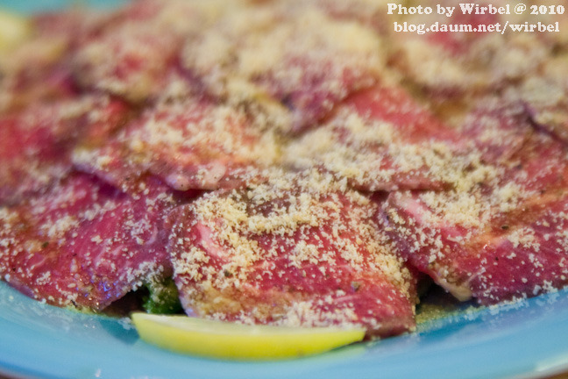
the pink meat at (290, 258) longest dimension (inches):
2.9
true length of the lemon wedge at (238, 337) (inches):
2.4
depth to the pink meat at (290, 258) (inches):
9.2
